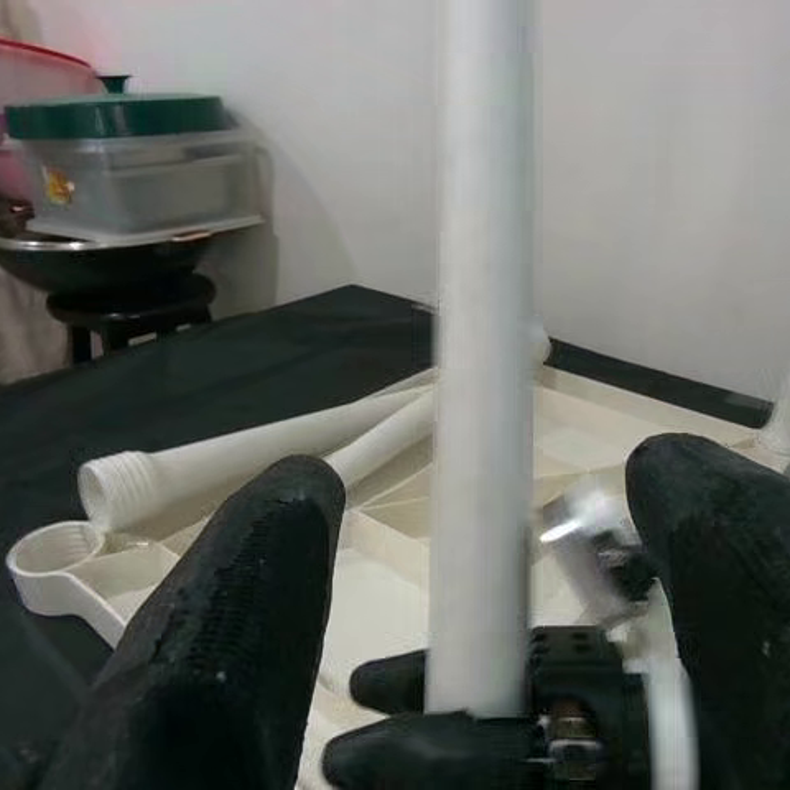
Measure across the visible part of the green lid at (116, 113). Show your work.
Real size ≈ 5.2 cm
Edges: (116, 95), (118, 136)
Size in the image = √((118 − 116)² + (136 − 95)²) = 41 px
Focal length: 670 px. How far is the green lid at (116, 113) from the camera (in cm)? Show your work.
Distance = focal length × real size ÷ size in the image = 670 × 5.2 ÷ 41 = 85.0 cm
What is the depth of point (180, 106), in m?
0.927
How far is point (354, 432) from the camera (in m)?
0.585
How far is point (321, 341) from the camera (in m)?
0.854
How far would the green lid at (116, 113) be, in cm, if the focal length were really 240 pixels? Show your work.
Distance = focal length × real size ÷ size in the image = 240 × 5.2 ÷ 41 = 30.4 cm
